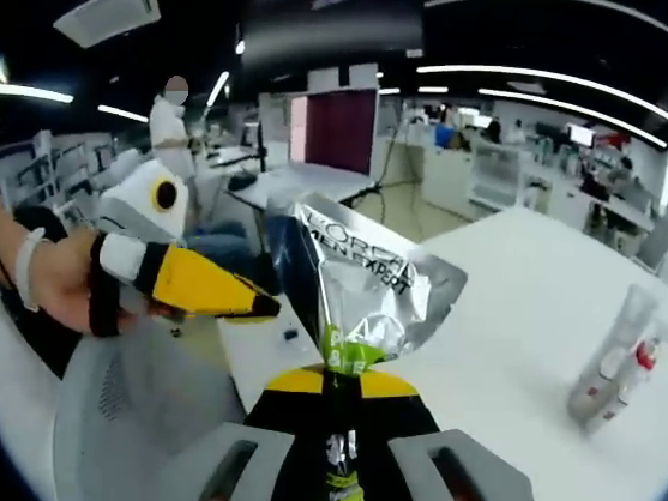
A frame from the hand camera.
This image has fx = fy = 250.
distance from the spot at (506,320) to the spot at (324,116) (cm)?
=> 64.5 cm.
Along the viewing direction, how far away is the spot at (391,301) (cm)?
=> 10.3 cm.
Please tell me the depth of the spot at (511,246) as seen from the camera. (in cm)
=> 58.0 cm.
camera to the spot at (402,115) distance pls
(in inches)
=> 151.5 in.
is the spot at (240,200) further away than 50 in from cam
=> No.
